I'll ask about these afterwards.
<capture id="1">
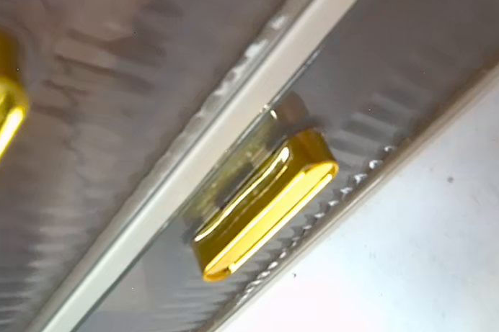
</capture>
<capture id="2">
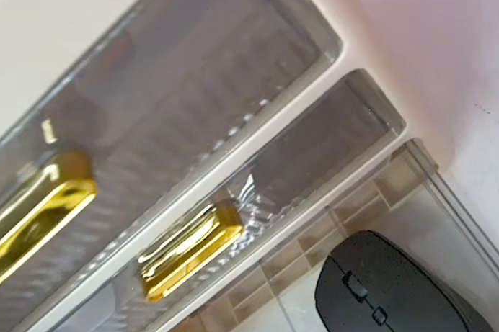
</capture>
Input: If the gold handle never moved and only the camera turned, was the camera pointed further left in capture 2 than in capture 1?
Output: No.
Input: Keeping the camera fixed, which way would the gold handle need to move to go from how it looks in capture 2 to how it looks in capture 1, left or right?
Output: Right.
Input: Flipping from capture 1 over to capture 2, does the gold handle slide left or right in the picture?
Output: Left.
